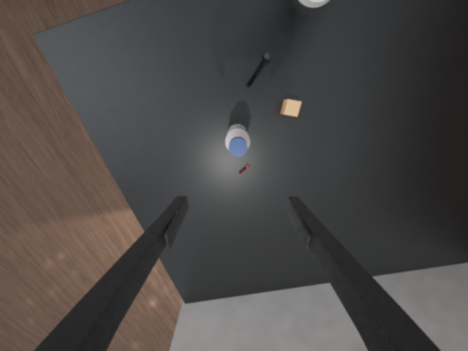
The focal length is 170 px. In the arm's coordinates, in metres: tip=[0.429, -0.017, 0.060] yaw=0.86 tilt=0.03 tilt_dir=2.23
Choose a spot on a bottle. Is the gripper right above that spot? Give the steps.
Bottle: pixel (238, 142)
Spot straight below the gripper: (236, 150)
Error right in the picture ≈ 0.002 m
Error up in the picture ≈ 0.013 m
Picture right, in the arm's axes = (cos(yaw), sin(yaw)) = (cos(0.86), sin(0.86)) = (0.652, 0.758)
Picture up, in the arm's axes = (-sin(yaw), cos(yaw)) = (-0.758, 0.652)
Move = error right × picture right + error up × picture up = 0.002 × (0.652, 0.758) + 0.013 × (-0.758, 0.652) = (-0.009, 0.010) m
Goal = tip + move = (0.429, -0.017) + (-0.009, 0.010) = (0.420, -0.007) m
Distance to move = √((-0.009)² + 0.010²) = 0.013 m
Lined up (within 0.02 m)? 0.013 < 0.02, so yes
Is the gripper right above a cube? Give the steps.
Cube: pixel (290, 107)
Spot straight below the gripper: (236, 150)
Error right in the picture ≈ 0.112 m
Error up in the picture ≈ 0.062 m
Picture right, in the arm's axes = (cos(yaw), sin(yaw)) = (cos(0.86), sin(0.86)) = (0.652, 0.758)
Picture up, in the arm's axes = (-sin(yaw), cos(yaw)) = (-0.758, 0.652)
Move = error right × picture right + error up × picture up = 0.112 × (0.652, 0.758) + 0.062 × (-0.758, 0.652) = (0.026, 0.125) m
Goal = tip + move = (0.429, -0.017) + (0.026, 0.125) = (0.455, 0.108) m
Distance to move = √(0.026² + 0.125²) = 0.128 m
Lined up (within 0.02 m)? 0.128 ≥ 0.02, so no
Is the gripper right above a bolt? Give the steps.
Bolt: pixel (259, 68)
Spot straight below the gripper: (236, 150)
Error right in the picture ≈ 0.046 m
Error up in the picture ≈ 0.135 m
Picture right, in the arm's axes = (cos(yaw), sin(yaw)) = (cos(0.86), sin(0.86)) = (0.652, 0.758)
Picture up, in the arm's axes = (-sin(yaw), cos(yaw)) = (-0.758, 0.652)
Move = error right × picture right + error up × picture up = 0.046 × (0.652, 0.758) + 0.135 × (-0.758, 0.652) = (-0.072, 0.123) m
Goal = tip + move = (0.429, -0.017) + (-0.072, 0.123) = (0.357, 0.106) m
Distance to move = √((-0.072)² + 0.123²) = 0.143 m
Lined up (within 0.02 m)? 0.143 ≥ 0.02, so no
